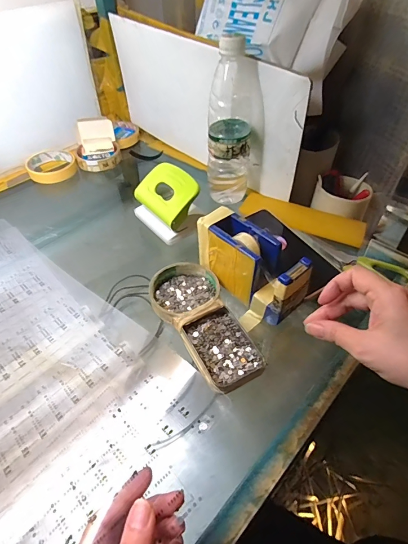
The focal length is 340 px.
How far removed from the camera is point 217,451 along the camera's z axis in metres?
0.46

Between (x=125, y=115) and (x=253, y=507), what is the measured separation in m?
0.74

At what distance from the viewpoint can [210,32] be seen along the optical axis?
504mm

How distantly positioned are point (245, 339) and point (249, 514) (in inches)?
6.22

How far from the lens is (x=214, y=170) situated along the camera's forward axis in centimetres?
54.0

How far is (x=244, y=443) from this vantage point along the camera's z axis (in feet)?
1.58

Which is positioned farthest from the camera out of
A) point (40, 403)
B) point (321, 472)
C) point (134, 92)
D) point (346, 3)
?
point (321, 472)

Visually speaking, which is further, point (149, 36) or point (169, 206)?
point (149, 36)

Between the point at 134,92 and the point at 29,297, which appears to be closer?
the point at 29,297

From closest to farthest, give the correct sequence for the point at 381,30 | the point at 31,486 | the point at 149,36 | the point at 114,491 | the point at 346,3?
the point at 114,491 < the point at 31,486 < the point at 346,3 < the point at 381,30 < the point at 149,36

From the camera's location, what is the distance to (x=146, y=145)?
0.74 m

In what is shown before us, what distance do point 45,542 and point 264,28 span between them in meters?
0.59

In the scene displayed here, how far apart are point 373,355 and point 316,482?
919 millimetres

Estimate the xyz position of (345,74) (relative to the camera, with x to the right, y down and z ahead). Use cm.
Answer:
(21.4, -29.9, 51.8)

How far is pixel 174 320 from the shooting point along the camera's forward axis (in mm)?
384

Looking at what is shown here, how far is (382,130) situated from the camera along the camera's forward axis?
50.6cm

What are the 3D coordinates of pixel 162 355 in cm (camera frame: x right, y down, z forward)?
(-6.8, 13.8, 56.4)

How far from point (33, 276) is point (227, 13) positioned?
0.46 m

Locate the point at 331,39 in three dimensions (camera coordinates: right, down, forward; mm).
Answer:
(160, -294, 433)

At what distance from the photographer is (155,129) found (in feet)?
2.40

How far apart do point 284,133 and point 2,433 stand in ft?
1.58

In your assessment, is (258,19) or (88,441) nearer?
(88,441)

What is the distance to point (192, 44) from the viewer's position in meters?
0.51
